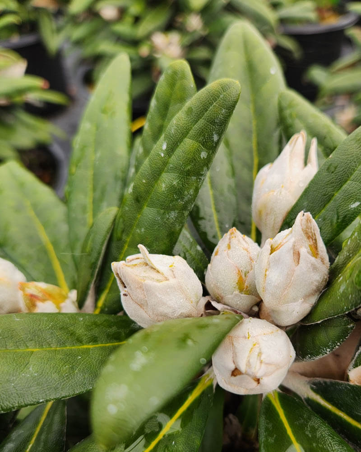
Operator: If I'm looking through this camera, how far away is the elongated leaf near (169, 181)?
A) 44.0 centimeters
B) 14.5 centimeters
C) 76.7 centimeters
D) 25.2 centimeters
Robot: D) 25.2 centimeters
Operator: Is the surface at (219, 225) at a shallower depth than the surface at (43, 333)?
A) Yes
B) No
Robot: B) No
Operator: Which has the lower depth value, the surface at (344, 294) or the surface at (208, 304)?
A) the surface at (344, 294)
B) the surface at (208, 304)
Robot: A) the surface at (344, 294)
Operator: What distance is the flower bud near (292, 271) from the camera at?
A) 75.5 centimeters
B) 22.3 centimeters
C) 12.1 centimeters
D) 41.0 centimeters
Robot: B) 22.3 centimeters
